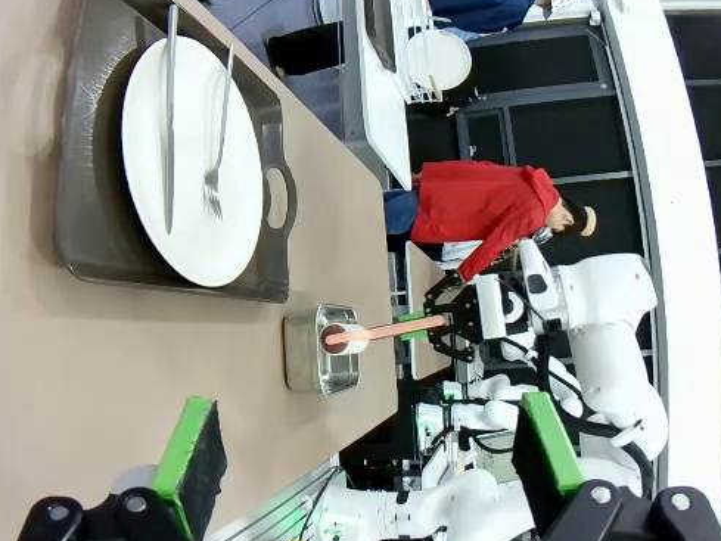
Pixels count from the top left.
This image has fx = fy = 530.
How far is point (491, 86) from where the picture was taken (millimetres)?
About 4588 mm.

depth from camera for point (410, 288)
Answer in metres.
About 2.291 m.

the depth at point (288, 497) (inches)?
About 38.7 in.

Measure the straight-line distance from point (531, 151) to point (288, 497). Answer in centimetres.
About 409.7 cm.

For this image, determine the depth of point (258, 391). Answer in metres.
About 0.632 m.

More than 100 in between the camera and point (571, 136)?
Yes.

